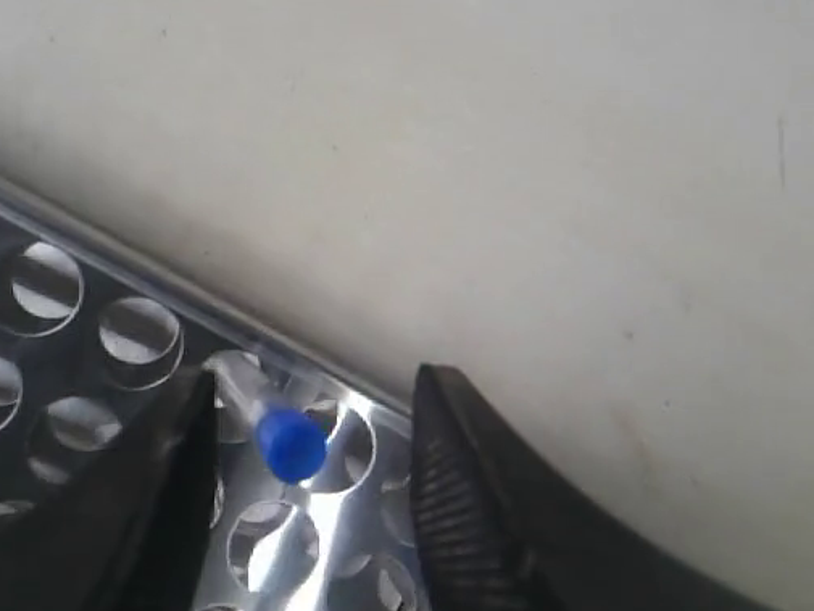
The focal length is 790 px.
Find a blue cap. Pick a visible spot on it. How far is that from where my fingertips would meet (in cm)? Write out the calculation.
Where the fingertips would meet: at (318, 422), depth ≈ 12.0 cm
Blue cap: at (294, 445), depth ≈ 15.0 cm
Ahead = object depth - fingertip depth = 15.0 - 12.0 = 3.0 cm
Right of the fingertips ≈ -0.5 cm
Down from the fingertips ≈ 1.2 cm
Total distance = sqrt(ahead^2 + right^2 + down^2) = sqrt(3.0^2 + (-0.5)^2 + 1.2^2) = 3.3 cm
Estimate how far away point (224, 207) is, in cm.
27.1
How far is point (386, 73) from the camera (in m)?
0.282
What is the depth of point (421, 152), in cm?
28.3
